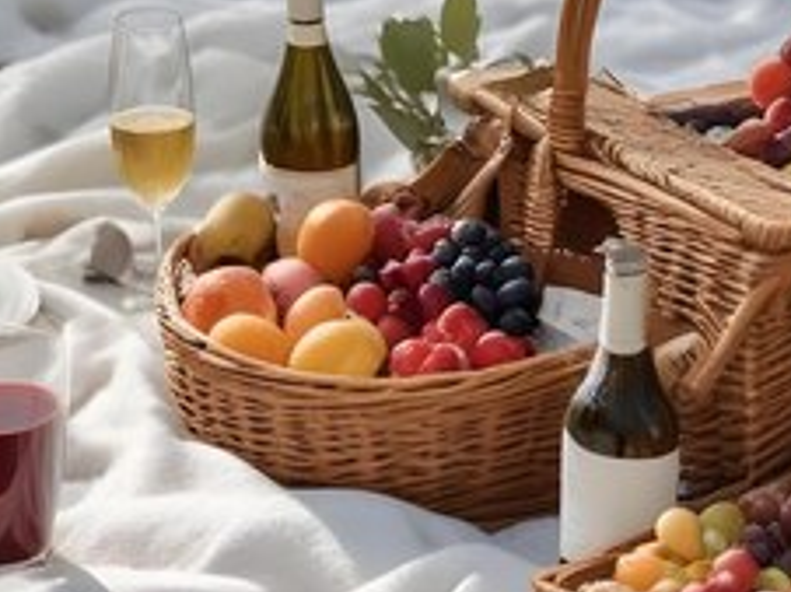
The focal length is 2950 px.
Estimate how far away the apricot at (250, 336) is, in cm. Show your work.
Edges: (212, 326), (291, 349)
Real span ≈ 9.3 cm
Apparent span = √((291 − 212)² + (349 − 326)²) = 82 px
Depth = focal length × real span ÷ apparent span = 2950 × 9.3 ÷ 82 = 334.6 cm
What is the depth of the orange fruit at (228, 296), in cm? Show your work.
Edges: (181, 308), (268, 288)
Real span ≈ 10.4 cm
Apparent span = √((268 − 181)² + (308 − 288)²) = 89 px
Depth = focal length × real span ÷ apparent span = 2950 × 10.4 ÷ 89 = 344.7 cm
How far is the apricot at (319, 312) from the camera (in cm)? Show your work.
Edges: (284, 328), (344, 294)
Real span ≈ 7.8 cm
Apparent span = √((344 − 284)² + (328 − 294)²) = 69 px
Depth = focal length × real span ÷ apparent span = 2950 × 7.8 ÷ 69 = 333.5 cm
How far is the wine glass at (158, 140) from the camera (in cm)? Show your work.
Edges: (155, 10), (155, 274)
Real span ≈ 32.0 cm
Apparent span = 274 − 10 = 264 px
Depth = focal length × real span ÷ apparent span = 2950 × 32.0 ÷ 264 = 357.6 cm
